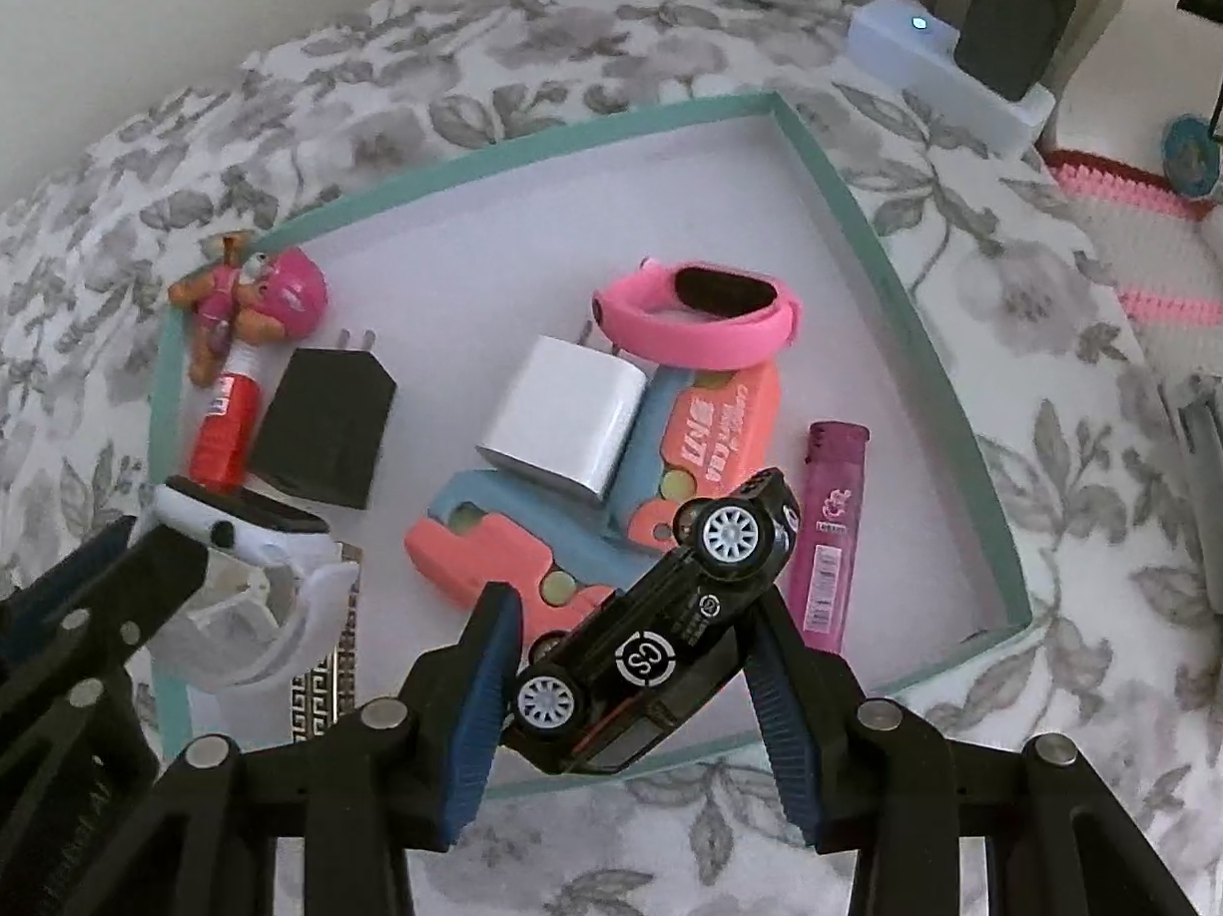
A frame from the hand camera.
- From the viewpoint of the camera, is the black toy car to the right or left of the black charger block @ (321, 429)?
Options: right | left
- right
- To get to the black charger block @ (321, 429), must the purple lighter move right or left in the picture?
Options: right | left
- left
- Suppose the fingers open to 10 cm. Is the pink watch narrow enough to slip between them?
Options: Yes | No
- Yes
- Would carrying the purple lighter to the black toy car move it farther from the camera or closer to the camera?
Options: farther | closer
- closer
